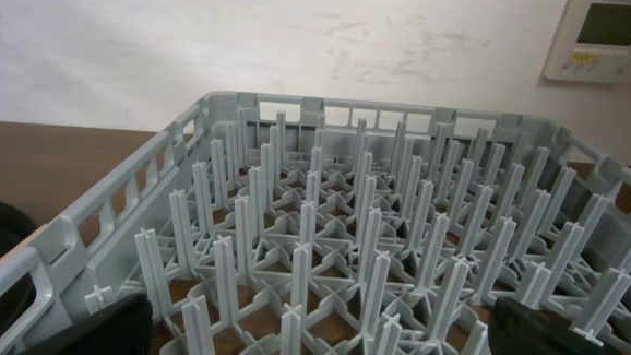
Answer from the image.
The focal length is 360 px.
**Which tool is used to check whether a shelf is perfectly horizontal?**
A spirit level.

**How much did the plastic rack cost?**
Can't tell from the photo.

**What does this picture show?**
A grey plastic rack with rows of upright pegs sits on a brown surface in front of a pale wall, with dark gripper fingers at the lower edges.

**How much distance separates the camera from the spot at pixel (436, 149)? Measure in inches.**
20.2 inches

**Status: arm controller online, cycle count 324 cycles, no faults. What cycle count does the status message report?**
324 cycles

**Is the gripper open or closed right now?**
It's open.

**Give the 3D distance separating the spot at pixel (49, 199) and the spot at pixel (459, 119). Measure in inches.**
22.9 inches

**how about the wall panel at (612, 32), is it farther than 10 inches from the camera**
yep

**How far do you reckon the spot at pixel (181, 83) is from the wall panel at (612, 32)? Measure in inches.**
26.5 inches

